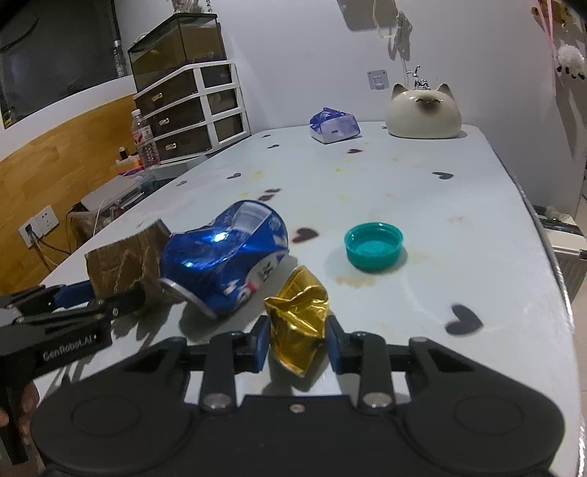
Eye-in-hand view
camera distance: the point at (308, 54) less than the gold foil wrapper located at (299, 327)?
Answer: Nope.
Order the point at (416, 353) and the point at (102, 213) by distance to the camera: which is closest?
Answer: The point at (416, 353).
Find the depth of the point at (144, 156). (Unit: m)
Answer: ~0.812 m.
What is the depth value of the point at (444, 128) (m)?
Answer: ~0.466 m.
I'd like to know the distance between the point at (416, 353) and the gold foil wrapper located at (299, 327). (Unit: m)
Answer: ~0.066 m.
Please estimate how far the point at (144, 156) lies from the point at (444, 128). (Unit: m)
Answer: ~0.924 m.
